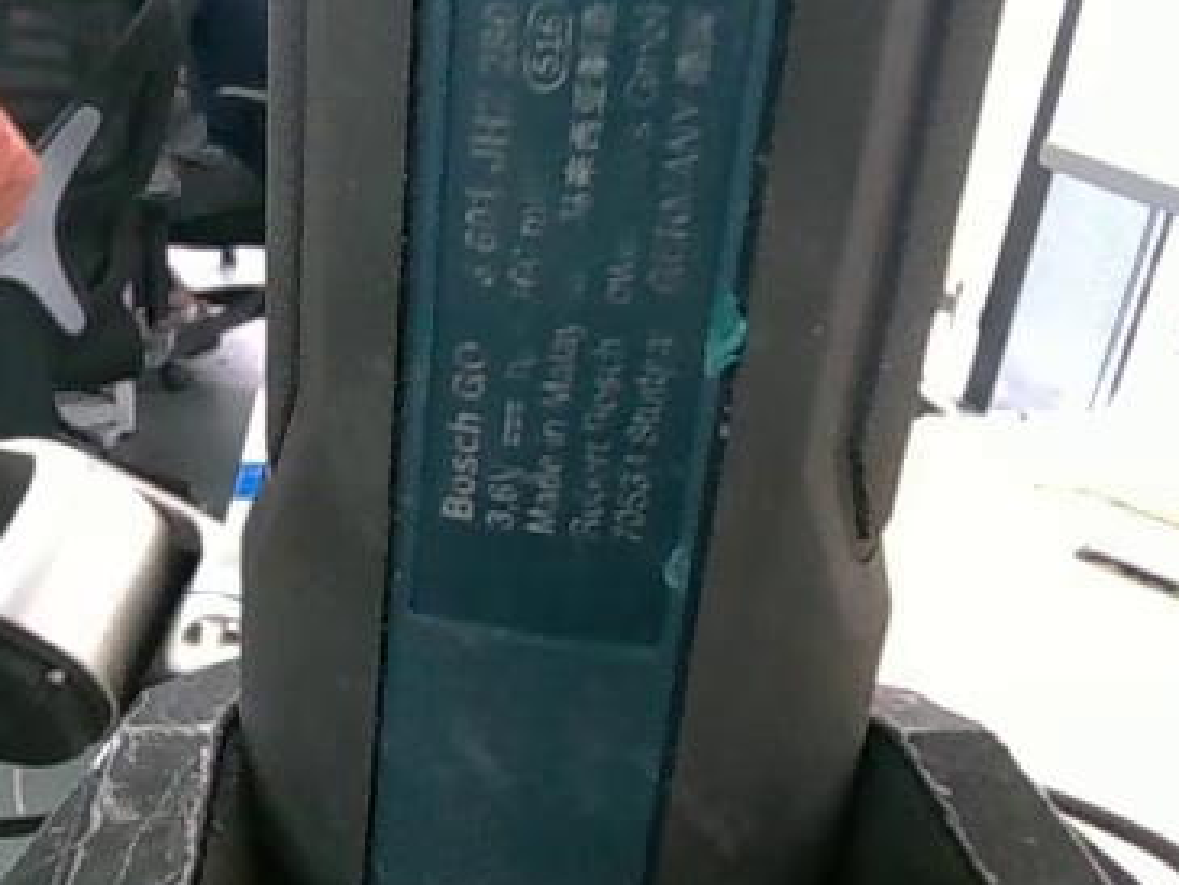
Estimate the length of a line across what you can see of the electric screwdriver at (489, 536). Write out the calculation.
Actual size ~ 3.3 cm
Endpoints: (250, 527), (876, 553)
Size in pixels = sqrt((876 - 250)**2 + (553 - 527)**2) = 627 px
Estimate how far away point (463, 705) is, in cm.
6.5
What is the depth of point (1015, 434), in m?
0.727
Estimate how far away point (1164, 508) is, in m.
0.574
